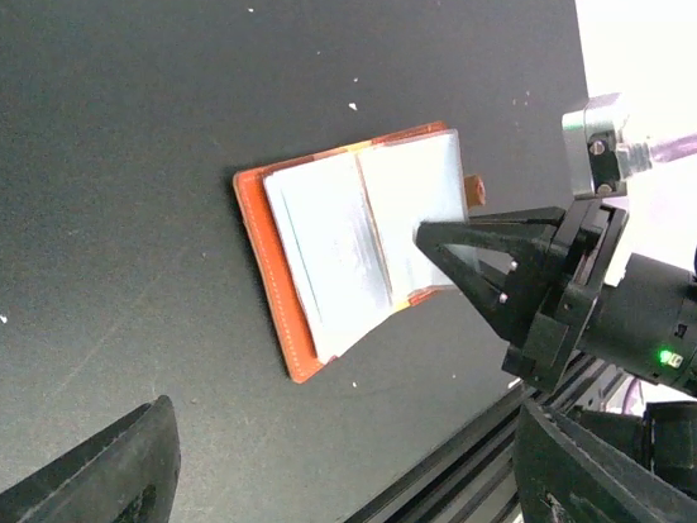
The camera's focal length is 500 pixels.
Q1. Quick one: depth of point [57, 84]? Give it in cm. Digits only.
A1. 17.4

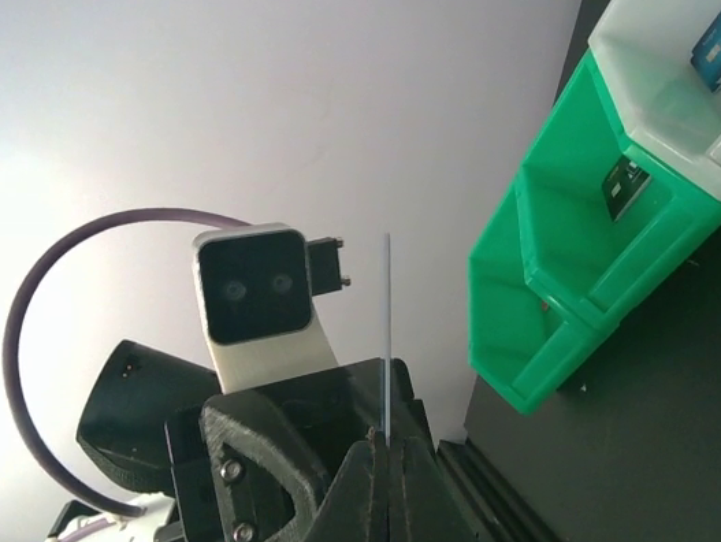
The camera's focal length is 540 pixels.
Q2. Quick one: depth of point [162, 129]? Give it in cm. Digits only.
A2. 69.6

